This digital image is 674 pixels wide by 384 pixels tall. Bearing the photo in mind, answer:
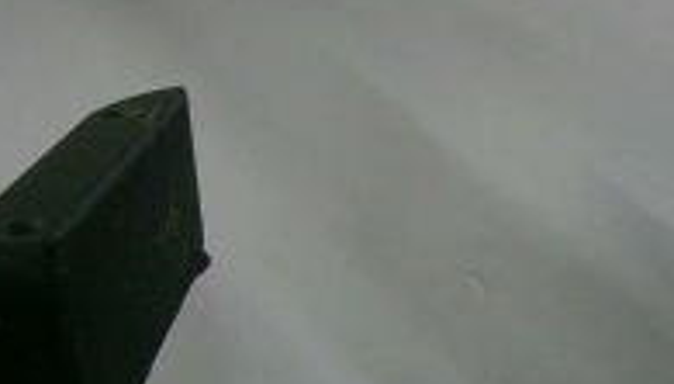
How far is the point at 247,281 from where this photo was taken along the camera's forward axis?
0.138 meters

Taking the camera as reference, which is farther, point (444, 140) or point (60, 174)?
point (444, 140)

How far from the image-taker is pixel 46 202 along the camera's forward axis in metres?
0.079

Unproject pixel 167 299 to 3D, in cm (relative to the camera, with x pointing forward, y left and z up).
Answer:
(10.0, 2.1, -1.4)

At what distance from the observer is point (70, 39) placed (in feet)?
0.575

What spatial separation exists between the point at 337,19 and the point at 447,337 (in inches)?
2.78

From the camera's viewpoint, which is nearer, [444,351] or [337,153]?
[444,351]

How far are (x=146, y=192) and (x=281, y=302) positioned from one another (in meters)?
0.049

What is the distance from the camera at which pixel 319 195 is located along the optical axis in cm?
14.0

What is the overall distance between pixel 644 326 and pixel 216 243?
76 millimetres

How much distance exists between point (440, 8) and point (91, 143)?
83 millimetres

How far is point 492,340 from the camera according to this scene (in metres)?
0.120

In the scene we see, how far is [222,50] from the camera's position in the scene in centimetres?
16.2

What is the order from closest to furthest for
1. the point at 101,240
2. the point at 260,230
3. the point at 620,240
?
the point at 101,240 → the point at 620,240 → the point at 260,230

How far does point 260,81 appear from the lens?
155 mm

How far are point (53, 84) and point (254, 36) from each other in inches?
1.83

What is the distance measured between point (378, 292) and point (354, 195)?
0.062 feet

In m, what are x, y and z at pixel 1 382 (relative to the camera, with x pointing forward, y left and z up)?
(0.077, 0.032, -0.018)

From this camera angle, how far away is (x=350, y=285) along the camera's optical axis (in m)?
0.132

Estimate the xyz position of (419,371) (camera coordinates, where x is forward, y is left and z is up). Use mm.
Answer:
(122, -14, -29)

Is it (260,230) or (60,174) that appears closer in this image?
(60,174)

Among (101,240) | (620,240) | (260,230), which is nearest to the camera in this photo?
(101,240)

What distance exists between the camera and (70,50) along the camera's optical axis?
17.4 centimetres
